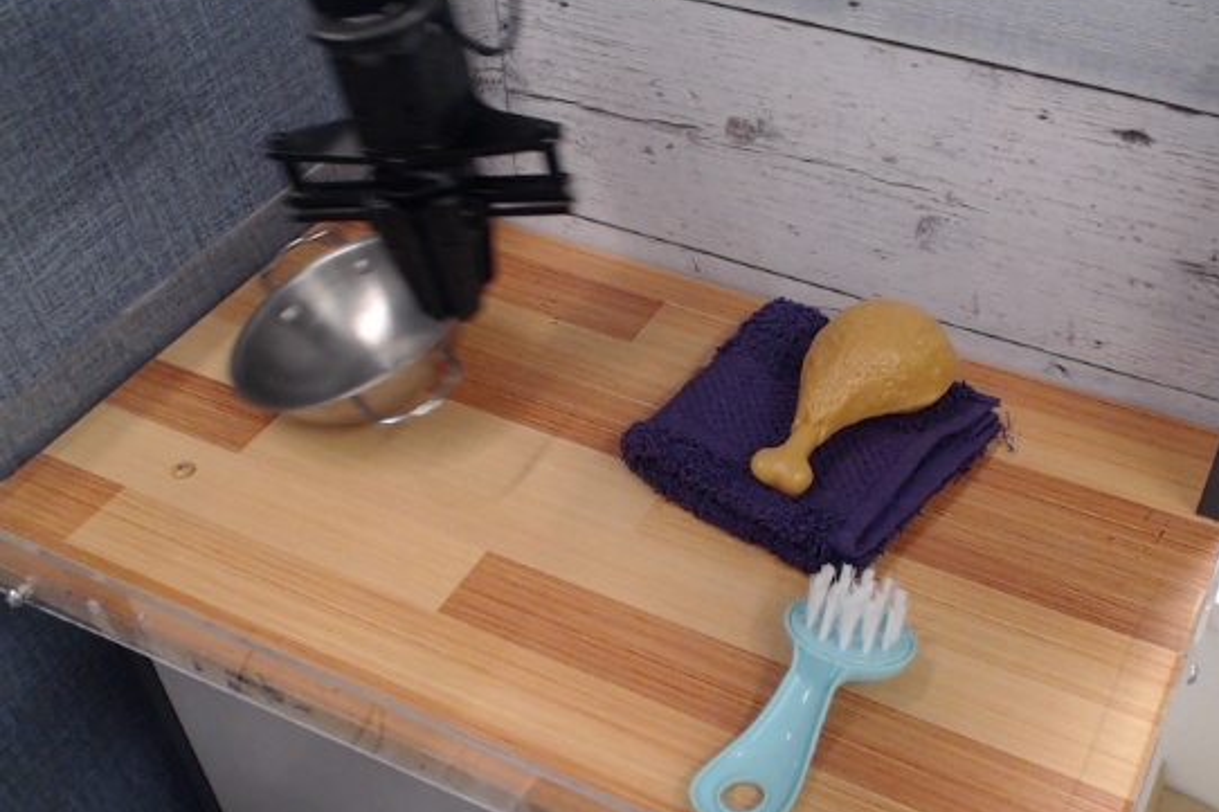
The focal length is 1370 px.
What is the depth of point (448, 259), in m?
0.469
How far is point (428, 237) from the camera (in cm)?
48.3
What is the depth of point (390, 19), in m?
0.412
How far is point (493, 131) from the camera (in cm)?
44.9
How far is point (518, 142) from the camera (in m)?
0.442
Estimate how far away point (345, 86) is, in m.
0.429
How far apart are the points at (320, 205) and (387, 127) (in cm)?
4.9
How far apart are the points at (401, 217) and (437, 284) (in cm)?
3.7
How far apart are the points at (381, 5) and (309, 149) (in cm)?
6.6
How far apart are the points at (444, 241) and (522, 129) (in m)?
0.047
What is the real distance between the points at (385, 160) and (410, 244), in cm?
3.2
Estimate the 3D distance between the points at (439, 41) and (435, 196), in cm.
5.0
